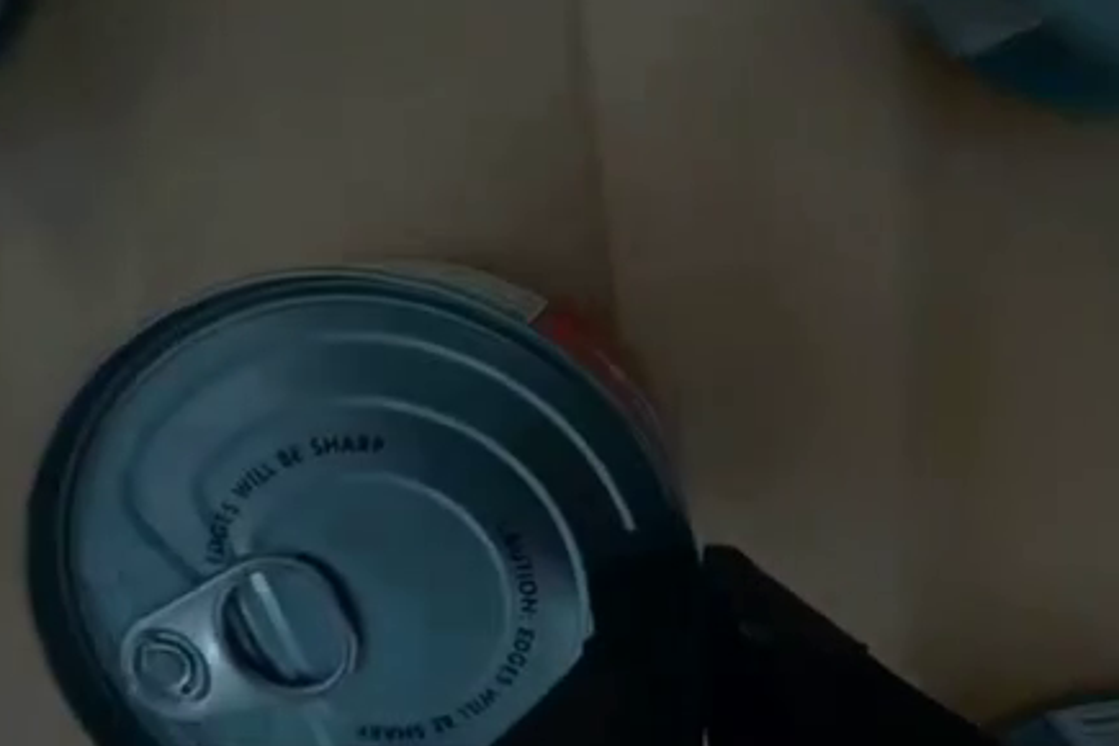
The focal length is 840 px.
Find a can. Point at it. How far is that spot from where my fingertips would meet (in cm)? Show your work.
Where the fingertips would meet: at (713, 590), depth: about 11.0 cm
Can: at (353, 492), depth: about 10.1 cm
Forward = object depth - fingertip depth = 10.1 - 11.0 = -0.9 cm
Right of the fingertips: about -4.4 cm
Down from the fingertips: about -1.3 cm
Total distance = sqrt(forward^2 + right^2 + down^2) = sqrt((-0.9)^2 + (-4.4)^2 + (-1.3)^2) = 4.7 cm
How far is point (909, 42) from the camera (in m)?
0.118
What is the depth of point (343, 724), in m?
0.107
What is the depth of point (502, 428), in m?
0.099
